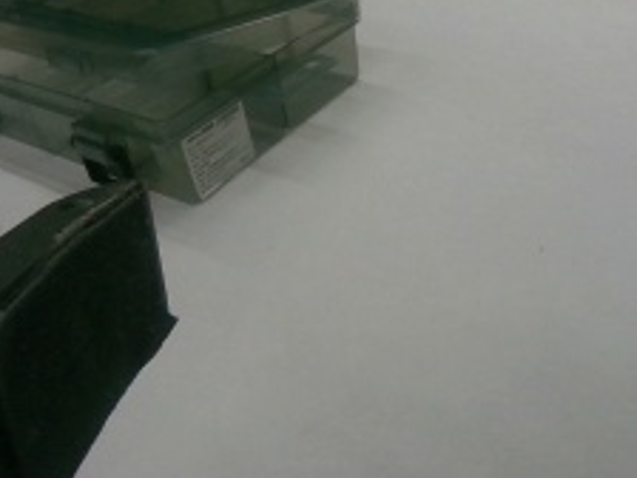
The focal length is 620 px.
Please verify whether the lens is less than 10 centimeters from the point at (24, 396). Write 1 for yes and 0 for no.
1
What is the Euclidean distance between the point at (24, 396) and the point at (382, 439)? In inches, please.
It comes to 4.6 inches.
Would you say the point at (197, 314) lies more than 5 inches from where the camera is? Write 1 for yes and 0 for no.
1
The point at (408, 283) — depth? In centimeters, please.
The point at (408, 283) sits about 21.0 centimeters away.
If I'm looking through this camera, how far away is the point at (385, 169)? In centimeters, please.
Approximately 26.5 centimeters.
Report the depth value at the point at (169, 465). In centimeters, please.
I'd estimate 17.5 centimeters.
